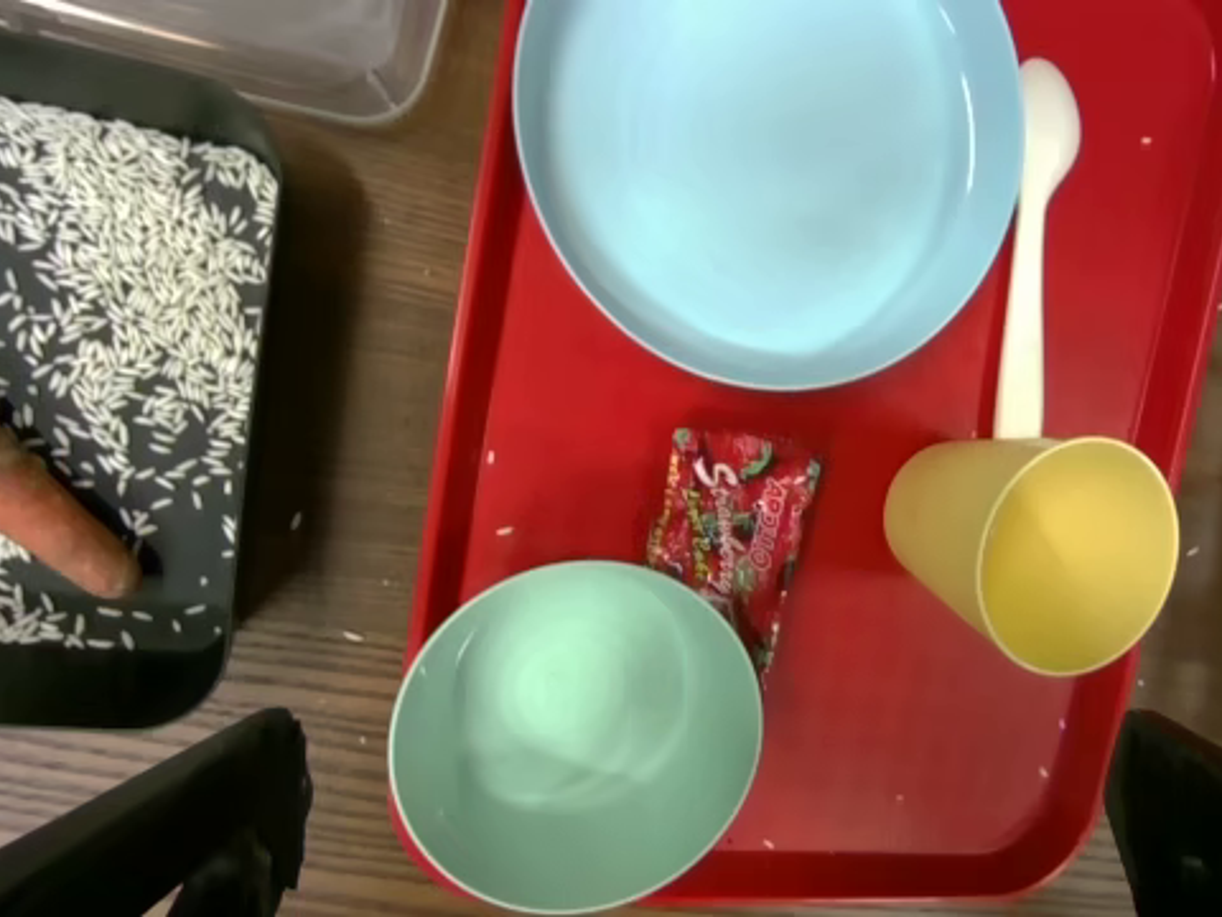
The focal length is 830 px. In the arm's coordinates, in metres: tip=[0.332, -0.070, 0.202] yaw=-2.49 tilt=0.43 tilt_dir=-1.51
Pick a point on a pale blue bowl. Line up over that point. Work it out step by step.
Pale blue bowl: at (772, 143)
Going straight down, the gripper lands at: (566, 496)
Offset right in the picture ≈ 0.074 m
Offset up in the picture ≈ 0.128 m
Picture right, in the arm's axes = (cos(yaw), sin(yaw)) = (cos(-2.49), sin(-2.49)) = (-0.795, -0.606)
Picture up, in the arm's axes = (-sin(yaw), cos(yaw)) = (0.606, -0.795)
Move = offset right · picture right + offset up · picture up = 0.074 · (-0.795, -0.606) + 0.128 · (0.606, -0.795) = (0.019, -0.147) m
Goal = tip + move = (0.332, -0.070) + (0.019, -0.147) = (0.351, -0.217) m
Distance to move = √(0.019² + (-0.147)²) = 0.148 m
Lined up before moving (within 0.02 m)? 0.148 ≥ 0.02, so no
